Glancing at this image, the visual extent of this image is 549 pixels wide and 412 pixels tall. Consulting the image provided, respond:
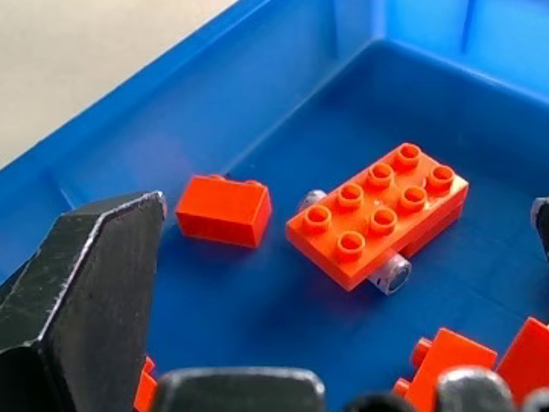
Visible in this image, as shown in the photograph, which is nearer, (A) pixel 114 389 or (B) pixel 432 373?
(A) pixel 114 389

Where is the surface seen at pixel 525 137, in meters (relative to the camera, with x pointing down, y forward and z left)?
(-0.028, 0.239, -0.102)

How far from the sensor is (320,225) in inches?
7.51

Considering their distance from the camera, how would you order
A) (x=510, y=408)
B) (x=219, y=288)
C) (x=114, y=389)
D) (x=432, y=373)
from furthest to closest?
(x=219, y=288) → (x=432, y=373) → (x=114, y=389) → (x=510, y=408)

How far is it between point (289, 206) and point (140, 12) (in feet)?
0.577

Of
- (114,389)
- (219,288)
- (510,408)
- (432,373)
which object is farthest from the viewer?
(219,288)

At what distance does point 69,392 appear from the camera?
0.208 feet

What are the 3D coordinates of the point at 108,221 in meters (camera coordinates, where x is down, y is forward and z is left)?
(0.002, 0.079, 0.021)

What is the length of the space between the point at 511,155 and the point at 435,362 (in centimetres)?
10.6

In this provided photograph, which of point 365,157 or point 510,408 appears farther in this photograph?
point 365,157

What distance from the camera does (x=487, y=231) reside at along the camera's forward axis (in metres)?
0.214

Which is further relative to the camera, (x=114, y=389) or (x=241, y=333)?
(x=241, y=333)

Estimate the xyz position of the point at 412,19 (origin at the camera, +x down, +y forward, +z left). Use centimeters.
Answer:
(-8.4, 26.4, -6.2)

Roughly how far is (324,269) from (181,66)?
3.22 inches

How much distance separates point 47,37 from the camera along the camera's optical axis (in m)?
0.335

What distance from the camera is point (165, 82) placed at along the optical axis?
19.8 cm

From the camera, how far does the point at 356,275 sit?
18.4 cm

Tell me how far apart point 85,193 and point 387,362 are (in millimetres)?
107

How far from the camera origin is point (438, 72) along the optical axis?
10.41 inches

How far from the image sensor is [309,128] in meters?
0.254

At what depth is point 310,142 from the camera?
24.9cm

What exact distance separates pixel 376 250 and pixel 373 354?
0.033 m

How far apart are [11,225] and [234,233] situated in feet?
0.234
